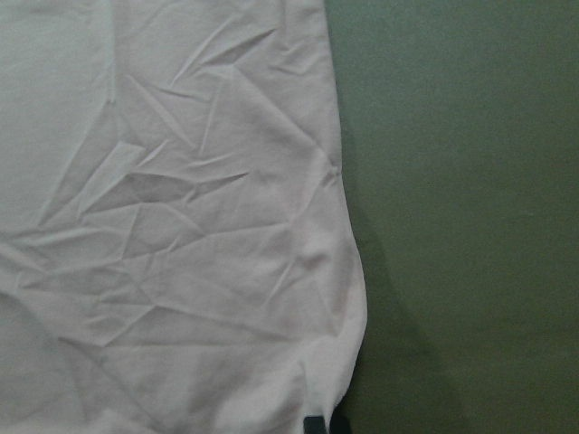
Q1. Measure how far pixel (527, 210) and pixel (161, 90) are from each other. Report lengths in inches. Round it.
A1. 7 inches.

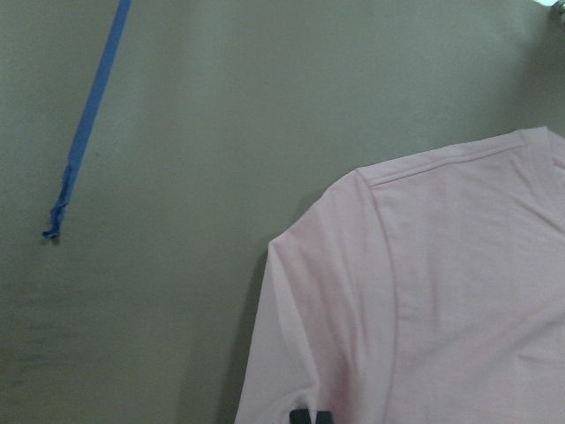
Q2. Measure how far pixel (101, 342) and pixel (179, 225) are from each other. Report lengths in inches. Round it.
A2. 3 inches.

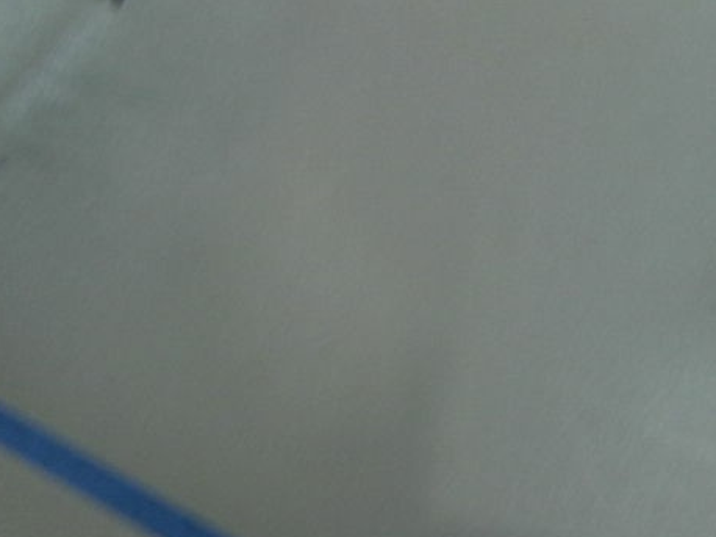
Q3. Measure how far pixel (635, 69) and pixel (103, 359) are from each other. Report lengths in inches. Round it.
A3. 9 inches.

